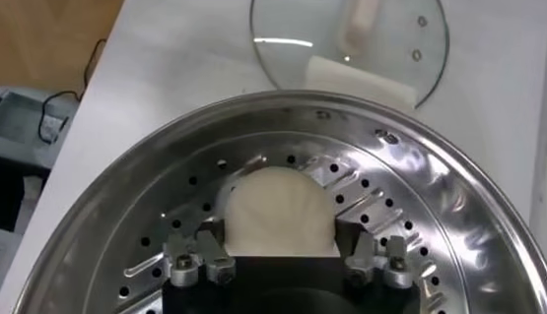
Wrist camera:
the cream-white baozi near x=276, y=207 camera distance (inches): 9.1
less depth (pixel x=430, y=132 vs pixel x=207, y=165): pixel x=430, y=132
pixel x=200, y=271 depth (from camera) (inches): 5.9
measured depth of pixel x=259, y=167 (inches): 10.0
